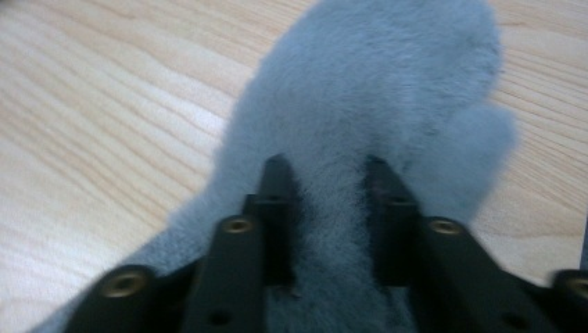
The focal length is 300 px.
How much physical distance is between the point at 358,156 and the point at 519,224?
73 millimetres

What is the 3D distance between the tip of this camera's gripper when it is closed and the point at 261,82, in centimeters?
4.7

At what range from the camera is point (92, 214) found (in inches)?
4.62

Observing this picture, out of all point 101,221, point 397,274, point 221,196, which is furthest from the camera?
point 101,221

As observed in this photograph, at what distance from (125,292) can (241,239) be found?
23mm

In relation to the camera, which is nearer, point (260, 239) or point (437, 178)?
point (260, 239)

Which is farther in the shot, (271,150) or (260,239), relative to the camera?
(271,150)

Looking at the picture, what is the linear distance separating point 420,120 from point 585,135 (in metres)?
0.086

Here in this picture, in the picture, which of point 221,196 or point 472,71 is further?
point 472,71

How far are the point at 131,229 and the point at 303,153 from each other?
0.073 meters

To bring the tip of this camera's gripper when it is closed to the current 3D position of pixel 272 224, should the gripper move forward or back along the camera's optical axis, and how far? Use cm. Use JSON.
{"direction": "back", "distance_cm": 4.0}

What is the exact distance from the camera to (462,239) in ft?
0.213

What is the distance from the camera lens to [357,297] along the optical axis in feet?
0.264

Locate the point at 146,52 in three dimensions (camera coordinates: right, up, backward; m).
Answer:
(-0.075, 0.058, -0.152)

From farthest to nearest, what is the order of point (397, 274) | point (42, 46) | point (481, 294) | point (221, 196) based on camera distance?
point (42, 46), point (221, 196), point (397, 274), point (481, 294)

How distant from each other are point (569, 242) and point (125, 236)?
16.7cm

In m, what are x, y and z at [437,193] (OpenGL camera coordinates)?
(0.047, -0.009, -0.098)

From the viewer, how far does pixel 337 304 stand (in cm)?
8.0

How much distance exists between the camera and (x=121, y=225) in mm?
116

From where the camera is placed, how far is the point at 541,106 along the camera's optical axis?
138 millimetres

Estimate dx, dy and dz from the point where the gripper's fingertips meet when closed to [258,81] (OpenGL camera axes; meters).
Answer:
(-0.023, 0.042, -0.014)

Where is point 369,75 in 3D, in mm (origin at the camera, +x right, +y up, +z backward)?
(28, 33, -111)

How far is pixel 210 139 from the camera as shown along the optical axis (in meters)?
0.131

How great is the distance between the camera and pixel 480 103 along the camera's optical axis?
0.118m

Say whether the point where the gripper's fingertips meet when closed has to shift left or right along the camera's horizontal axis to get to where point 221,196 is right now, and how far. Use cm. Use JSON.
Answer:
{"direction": "left", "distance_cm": 3.2}

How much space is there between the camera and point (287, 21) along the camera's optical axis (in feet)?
0.527

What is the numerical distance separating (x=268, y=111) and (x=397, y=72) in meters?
0.051
